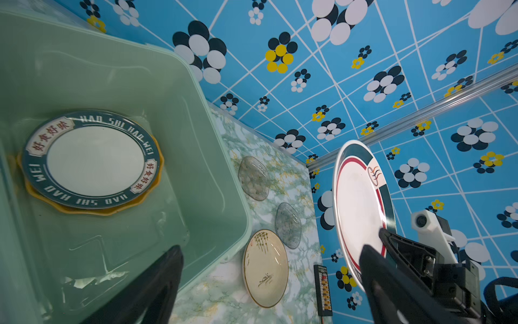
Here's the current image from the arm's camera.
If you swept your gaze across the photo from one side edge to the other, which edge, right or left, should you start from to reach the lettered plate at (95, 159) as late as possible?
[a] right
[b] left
[a]
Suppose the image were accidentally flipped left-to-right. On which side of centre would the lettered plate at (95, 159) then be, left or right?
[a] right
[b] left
[a]
